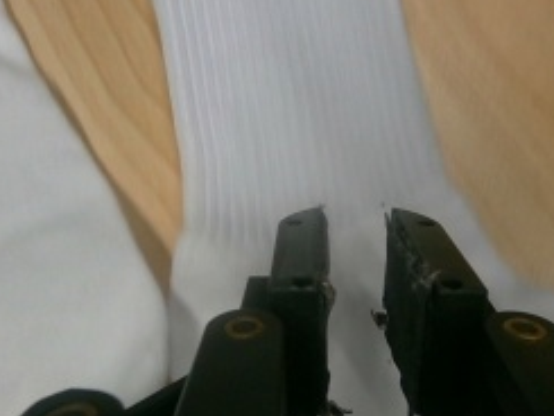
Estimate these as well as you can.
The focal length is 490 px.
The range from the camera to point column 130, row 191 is 0.140 m.
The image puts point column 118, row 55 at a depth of 0.148 m.
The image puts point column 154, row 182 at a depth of 0.140 m.
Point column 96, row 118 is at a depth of 0.144 m.
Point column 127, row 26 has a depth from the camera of 0.150 m.
